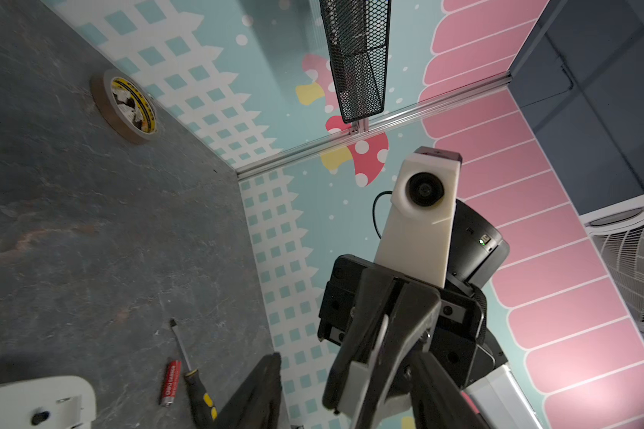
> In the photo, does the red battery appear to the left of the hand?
Yep
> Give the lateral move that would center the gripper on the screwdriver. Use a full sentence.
The side offset from the fingertips to the screwdriver works out to 7.7 inches left.
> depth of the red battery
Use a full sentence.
From where the picture was taken, the red battery is about 13.4 inches away.
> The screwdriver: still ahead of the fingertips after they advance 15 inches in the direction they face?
Nope
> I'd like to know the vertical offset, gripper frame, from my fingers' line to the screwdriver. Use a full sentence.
Looking through the wrist camera, the vertical separation between the gripper's forward line and the screwdriver is 11.1 inches down.
